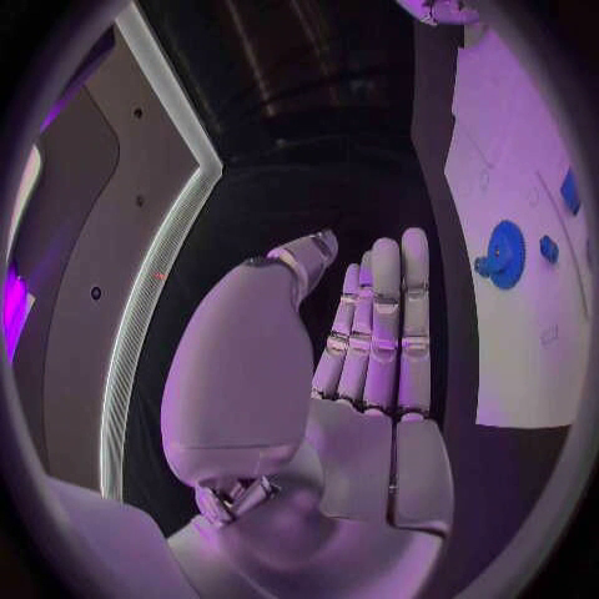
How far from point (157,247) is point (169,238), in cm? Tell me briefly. The estimated distance from point (157,247) to point (169,238) is 11.6 cm.
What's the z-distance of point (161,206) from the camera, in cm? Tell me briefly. Seen from the camera, point (161,206) lies at a depth of 108.9 cm.
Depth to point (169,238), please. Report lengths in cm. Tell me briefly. The depth of point (169,238) is 115.7 cm.
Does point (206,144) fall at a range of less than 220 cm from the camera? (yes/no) yes
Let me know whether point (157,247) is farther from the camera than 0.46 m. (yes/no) yes
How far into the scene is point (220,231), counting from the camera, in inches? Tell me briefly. The camera sees point (220,231) at a depth of 42.7 in.
